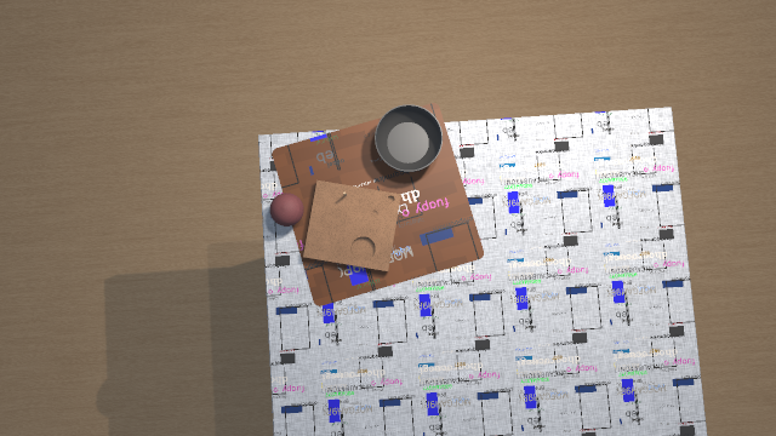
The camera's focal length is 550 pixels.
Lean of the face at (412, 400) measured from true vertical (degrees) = 90
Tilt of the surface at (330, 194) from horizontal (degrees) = 0
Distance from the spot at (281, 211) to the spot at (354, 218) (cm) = 14.5
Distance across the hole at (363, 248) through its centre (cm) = 4.9
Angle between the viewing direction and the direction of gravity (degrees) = 4
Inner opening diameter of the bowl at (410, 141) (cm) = 13.0
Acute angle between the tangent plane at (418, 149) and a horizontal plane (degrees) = 1
